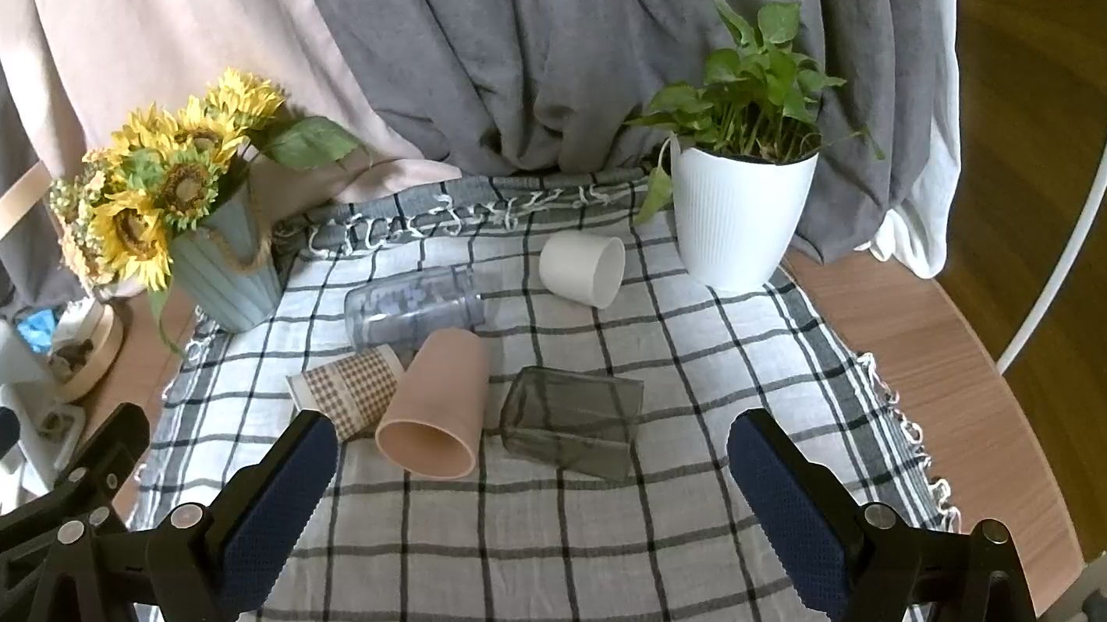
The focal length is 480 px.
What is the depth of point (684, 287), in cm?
46.5
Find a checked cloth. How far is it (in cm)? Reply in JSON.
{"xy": [517, 608], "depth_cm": 26.0}
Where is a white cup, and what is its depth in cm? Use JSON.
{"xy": [583, 266], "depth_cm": 42.5}
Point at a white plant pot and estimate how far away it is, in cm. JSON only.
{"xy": [739, 210], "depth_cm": 38.0}
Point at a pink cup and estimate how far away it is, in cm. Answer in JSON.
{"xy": [435, 415], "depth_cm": 30.9}
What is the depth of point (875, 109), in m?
0.340
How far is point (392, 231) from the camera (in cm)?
58.6
